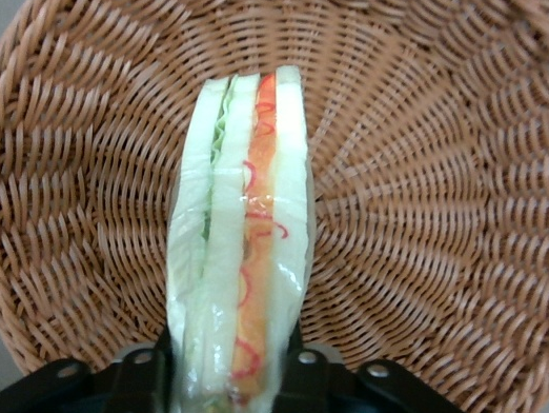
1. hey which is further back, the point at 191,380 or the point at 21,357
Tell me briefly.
The point at 21,357.
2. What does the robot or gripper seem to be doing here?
It seems to be picking up a packaged food item from a container or placing it there.
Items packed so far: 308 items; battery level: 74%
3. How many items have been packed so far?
308 items
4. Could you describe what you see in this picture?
A sandwich in clear plastic wrap, with white bread and layers of green and orange-red filling, is seen from above against a round brown wicker basket. Black gripper fingers reach in from the bottom edge on either side of it. A little grey surface shows at the corners.
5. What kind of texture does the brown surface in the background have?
A woven wicker texture
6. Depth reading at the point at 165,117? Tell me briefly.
It's 21.5 centimetres away.
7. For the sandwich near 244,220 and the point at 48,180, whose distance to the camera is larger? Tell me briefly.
The point at 48,180 is farther.
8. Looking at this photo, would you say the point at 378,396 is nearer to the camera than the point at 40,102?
Yes
